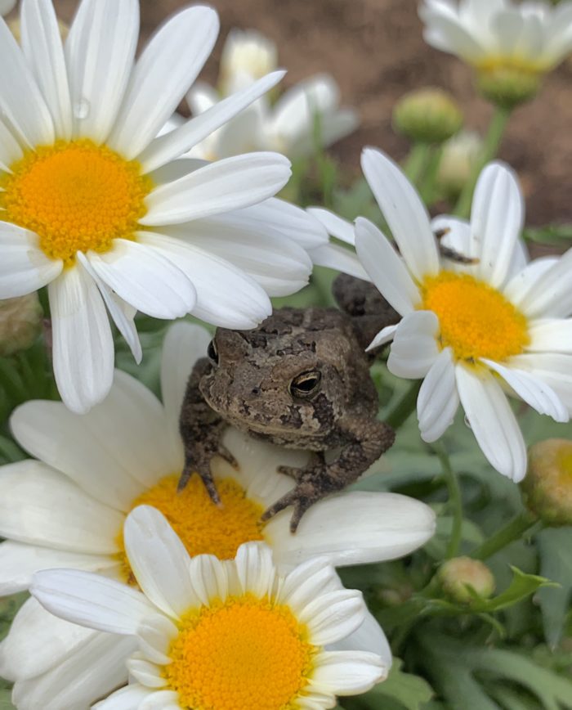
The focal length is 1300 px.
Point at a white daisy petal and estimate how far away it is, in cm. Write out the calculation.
Position in the image: (350, 538)
Edge pixels: (265, 540), (434, 519)
Size in the image = √((434 − 265)² + (540 − 519)²) = 170 px
Actual size ≈ 1.9 cm
Depth = focal length × actual size ÷ size in the image = 1300 × 1.9 ÷ 170 = 14.5 cm
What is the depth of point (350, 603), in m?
0.125
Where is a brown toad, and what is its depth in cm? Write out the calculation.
Position in the image: (294, 393)
Edge pixels: (179, 484), (397, 315)
Size in the image = √((397 − 179)² + (484 − 315)²) = 276 px
Actual size ≈ 3.1 cm
Depth = focal length × actual size ÷ size in the image = 1300 × 3.1 ÷ 276 = 14.6 cm
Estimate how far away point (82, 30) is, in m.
0.137
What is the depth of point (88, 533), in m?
0.145
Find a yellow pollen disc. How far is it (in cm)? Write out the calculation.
Position in the image: (204, 516)
Edge pixels: (132, 506), (263, 524)
Size in the image = √((263 − 132)² + (524 − 506)²) = 132 px
Actual size ≈ 1.5 cm
Depth = focal length × actual size ÷ size in the image = 1300 × 1.5 ÷ 132 = 14.8 cm
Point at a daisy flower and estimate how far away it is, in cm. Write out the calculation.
Position in the image: (264, 114)
Edge pixels: (194, 87), (354, 129)
Size in the image = √((354 − 194)² + (129 − 87)²) = 165 px
Actual size ≈ 2.9 cm
Depth = focal length × actual size ÷ size in the image = 1300 × 2.9 ÷ 165 = 22.8 cm
